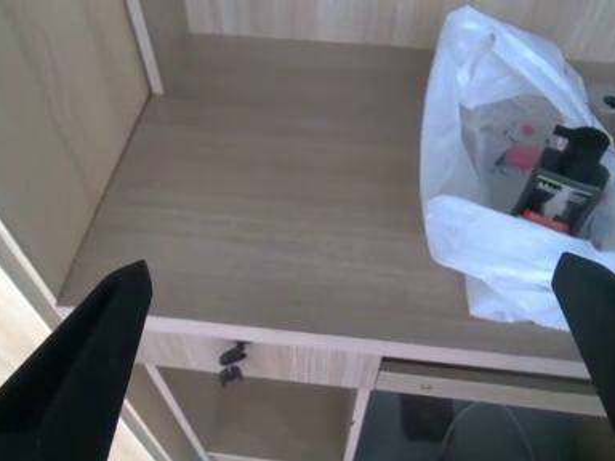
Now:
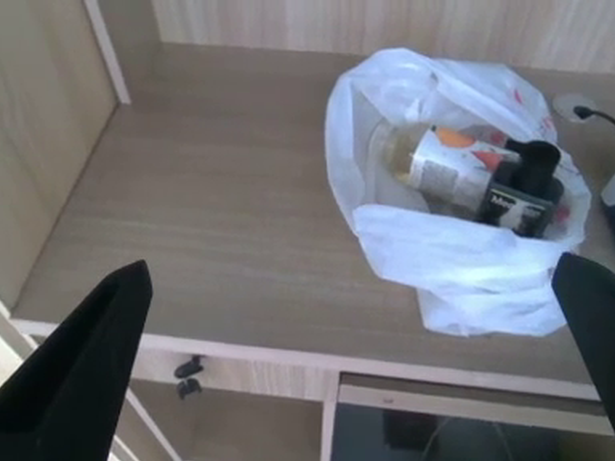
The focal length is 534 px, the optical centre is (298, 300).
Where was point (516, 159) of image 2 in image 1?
[563, 145]
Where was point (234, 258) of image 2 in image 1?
[276, 246]
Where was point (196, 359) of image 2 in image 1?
[240, 345]
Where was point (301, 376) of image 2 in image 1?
[342, 362]
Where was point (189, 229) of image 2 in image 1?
[230, 218]
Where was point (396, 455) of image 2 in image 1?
[413, 446]
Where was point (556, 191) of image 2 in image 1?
[602, 177]
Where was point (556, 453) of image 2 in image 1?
[573, 443]
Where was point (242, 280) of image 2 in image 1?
[285, 268]
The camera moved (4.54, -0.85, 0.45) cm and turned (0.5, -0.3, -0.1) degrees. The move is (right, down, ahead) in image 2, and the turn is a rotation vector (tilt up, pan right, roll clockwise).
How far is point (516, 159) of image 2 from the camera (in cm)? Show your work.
Same point in image 1: (563, 145)
Lens distortion: small
With the camera's turn undone = (563, 145) rotated by (-0.5, 0.3, 0.1) degrees = (566, 150)
Disparity in x = 566 - 516 = 50 px
Pixels from centre = 566 - 298 = 268 px
Depth = (focal length · move right - pixels from centre · move ahead) / disparity = (534 · 4.54 - 268 · 0.45) / 50 = (2424.36 - 120.6) / 50 = 2303.76 / 50 = 46.1 cm
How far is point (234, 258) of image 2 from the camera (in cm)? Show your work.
Same point in image 1: (276, 246)
Lens distortion: small
With the camera's turn undone = (276, 246) rotated by (-0.5, 0.3, 0.1) degrees = (279, 251)
Disparity in x = 279 - 234 = 45 px
Pixels from centre = 279 - 298 = -19 px
Depth = (focal length · move right - pixels from centre · move ahead) / disparity = (534 · 4.54 - (-19) · 0.45) / 45 = (2424.36 - (-8.55)) / 45 = 2432.91 / 45 = 54.1 cm
